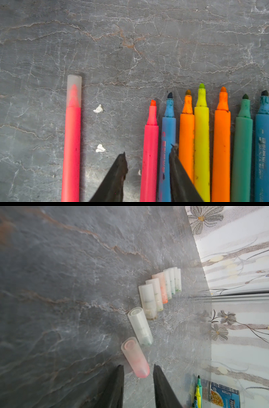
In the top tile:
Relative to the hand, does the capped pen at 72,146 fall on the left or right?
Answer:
Easy: left.
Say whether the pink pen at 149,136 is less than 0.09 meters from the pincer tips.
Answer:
Yes
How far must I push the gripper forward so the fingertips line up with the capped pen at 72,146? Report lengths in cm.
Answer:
4 centimeters or so.
